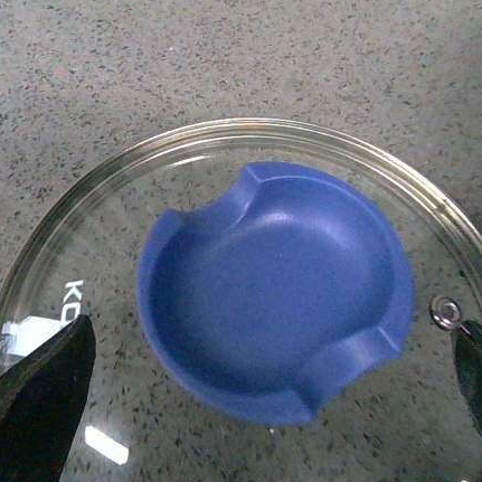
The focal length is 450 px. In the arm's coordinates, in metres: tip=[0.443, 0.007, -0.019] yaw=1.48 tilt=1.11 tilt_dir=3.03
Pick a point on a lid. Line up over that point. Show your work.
Lid: pixel (394, 437)
Going straight down, the gripper lands at: (267, 334)
Offset right in the image: about 0.042 m
Offset up in the image: about -0.014 m
Image right, in the arm's axes = (cos(yaw), sin(yaw)) = (cos(1.48), sin(1.48)) = (0.091, 0.996)
Image up, in the arm's axes = (-sin(yaw), cos(yaw)) = (-0.996, 0.091)
Move = offset right * image right + offset up * image up = 0.042 * (0.091, 0.996) + (-0.014) * (-0.996, 0.091) = (0.018, 0.041) m
New position = tip + move = (0.443, 0.007) + (0.018, 0.041) = (0.461, 0.048) m
Length of the move = sqrt(0.018^2 + 0.041^2) = 0.045 m
Lined up already (within 0.02 m)? 0.045 >= 0.02, so no
